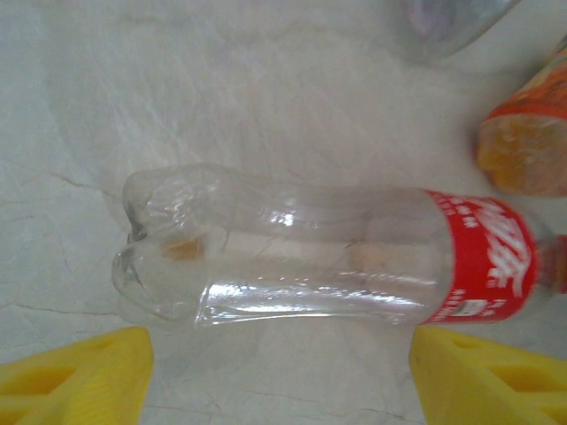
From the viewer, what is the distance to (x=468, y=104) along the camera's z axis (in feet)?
0.745

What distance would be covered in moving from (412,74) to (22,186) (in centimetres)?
21.6

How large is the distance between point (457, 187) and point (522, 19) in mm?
150

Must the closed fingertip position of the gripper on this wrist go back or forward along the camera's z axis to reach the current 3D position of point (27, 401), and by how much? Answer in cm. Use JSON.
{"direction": "back", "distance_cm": 3.5}

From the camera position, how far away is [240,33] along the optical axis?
18.1 centimetres

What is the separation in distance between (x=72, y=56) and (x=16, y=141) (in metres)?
0.045

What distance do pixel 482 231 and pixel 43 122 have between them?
187 mm

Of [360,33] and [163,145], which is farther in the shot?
[360,33]

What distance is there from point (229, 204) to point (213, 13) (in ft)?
0.325

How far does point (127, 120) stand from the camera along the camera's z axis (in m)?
0.157

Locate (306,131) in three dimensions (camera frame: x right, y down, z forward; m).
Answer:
(0.015, -0.044, 0.186)

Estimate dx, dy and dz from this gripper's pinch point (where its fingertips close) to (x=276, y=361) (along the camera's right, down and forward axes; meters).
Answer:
(-0.002, 0.036, 0.073)

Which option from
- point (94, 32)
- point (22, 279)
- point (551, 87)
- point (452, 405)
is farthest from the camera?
point (551, 87)

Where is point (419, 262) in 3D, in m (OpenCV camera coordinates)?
(0.053, 0.018, 0.130)

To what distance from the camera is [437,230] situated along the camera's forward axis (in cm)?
13.3

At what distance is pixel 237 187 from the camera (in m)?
0.170

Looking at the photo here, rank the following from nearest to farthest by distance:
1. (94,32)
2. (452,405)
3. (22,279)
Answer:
(452,405), (22,279), (94,32)

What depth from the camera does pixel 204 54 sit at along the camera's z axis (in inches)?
6.81

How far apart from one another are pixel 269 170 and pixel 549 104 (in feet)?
0.485

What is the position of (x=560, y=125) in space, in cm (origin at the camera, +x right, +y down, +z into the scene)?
(14.0, -4.4, 17.2)

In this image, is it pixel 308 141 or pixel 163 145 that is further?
pixel 308 141

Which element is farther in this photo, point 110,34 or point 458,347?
point 110,34

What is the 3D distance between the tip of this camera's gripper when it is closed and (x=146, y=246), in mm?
49

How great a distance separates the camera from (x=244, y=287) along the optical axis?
4.49 inches

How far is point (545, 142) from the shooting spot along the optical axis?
0.181 m

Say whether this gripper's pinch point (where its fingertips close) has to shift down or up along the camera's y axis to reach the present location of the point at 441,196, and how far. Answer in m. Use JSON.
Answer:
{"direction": "up", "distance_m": 0.043}

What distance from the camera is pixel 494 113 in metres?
0.198
